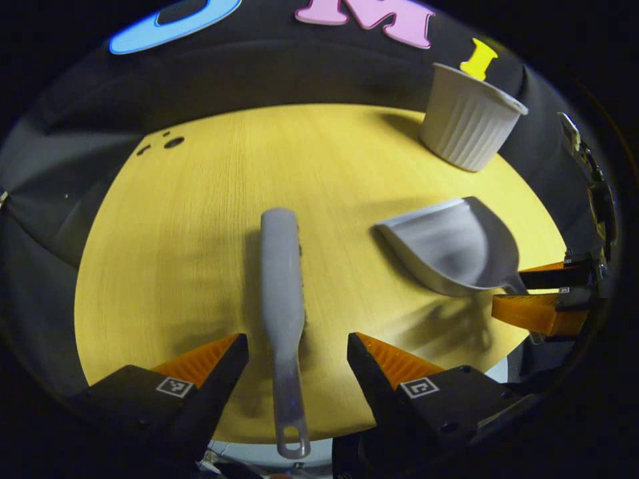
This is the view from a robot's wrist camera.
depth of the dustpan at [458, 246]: 20.7 cm
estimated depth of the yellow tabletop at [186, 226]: 19.3 cm
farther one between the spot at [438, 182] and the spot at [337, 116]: the spot at [337, 116]
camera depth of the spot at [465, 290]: 15.3 cm
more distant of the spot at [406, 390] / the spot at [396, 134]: the spot at [396, 134]
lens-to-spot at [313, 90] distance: 35.0 cm
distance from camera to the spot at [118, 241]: 17.4 cm
